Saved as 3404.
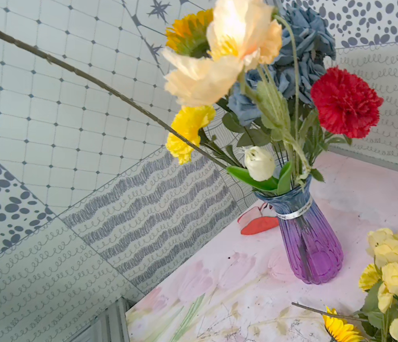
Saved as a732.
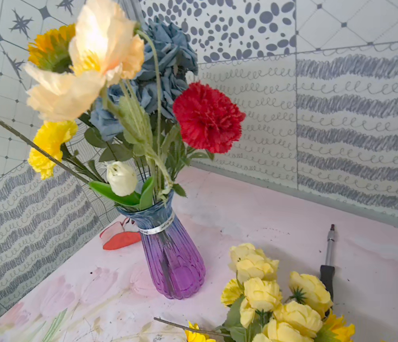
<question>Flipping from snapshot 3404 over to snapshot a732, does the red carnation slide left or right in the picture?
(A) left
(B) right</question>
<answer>(A) left</answer>
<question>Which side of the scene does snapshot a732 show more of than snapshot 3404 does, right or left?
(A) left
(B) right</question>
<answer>(B) right</answer>
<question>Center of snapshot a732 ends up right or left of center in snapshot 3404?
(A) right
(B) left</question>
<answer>(A) right</answer>
